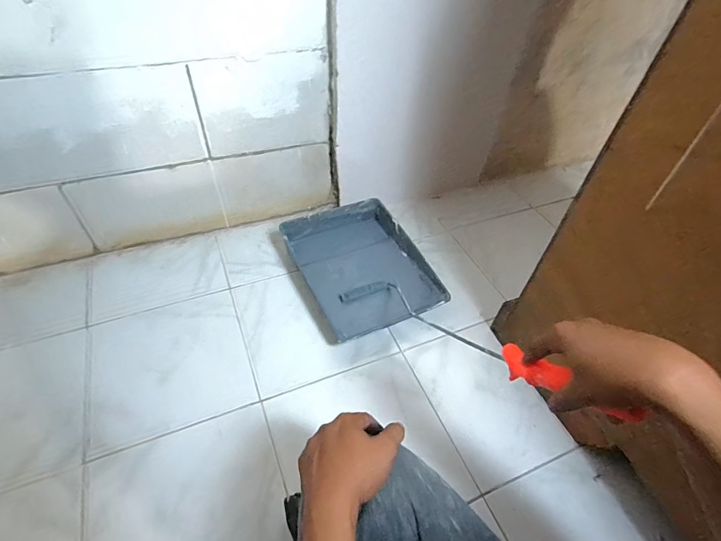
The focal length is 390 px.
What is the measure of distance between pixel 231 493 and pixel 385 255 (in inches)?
24.64

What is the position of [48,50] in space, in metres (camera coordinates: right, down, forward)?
(-0.531, -0.372, 0.687)

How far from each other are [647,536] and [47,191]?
1.313m

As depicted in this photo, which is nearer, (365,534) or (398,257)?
(365,534)

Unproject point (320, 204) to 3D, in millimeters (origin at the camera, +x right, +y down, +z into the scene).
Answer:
(-118, -188, 1158)

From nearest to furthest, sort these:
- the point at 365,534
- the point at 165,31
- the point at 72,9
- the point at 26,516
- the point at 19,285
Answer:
the point at 365,534
the point at 26,516
the point at 72,9
the point at 165,31
the point at 19,285

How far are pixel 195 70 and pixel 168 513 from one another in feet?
2.642

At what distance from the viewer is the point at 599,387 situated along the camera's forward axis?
353 millimetres

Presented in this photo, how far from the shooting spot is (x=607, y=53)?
1.064 meters

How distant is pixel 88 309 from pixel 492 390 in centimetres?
89.9

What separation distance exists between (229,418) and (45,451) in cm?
30.3

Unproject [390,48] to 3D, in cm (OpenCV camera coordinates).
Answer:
(8.1, -59.6, 109.3)

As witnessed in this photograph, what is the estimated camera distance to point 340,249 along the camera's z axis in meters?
1.032

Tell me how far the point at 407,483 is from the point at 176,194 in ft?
2.798

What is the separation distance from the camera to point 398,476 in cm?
41.8

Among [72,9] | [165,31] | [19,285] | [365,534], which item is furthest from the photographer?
[19,285]

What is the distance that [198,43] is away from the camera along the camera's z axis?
0.785m

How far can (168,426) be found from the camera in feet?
2.332

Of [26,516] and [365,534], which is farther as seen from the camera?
[26,516]

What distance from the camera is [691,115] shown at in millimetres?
432

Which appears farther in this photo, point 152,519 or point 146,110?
point 146,110

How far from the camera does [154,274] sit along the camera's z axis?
3.157ft

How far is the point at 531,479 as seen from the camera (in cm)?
67.5
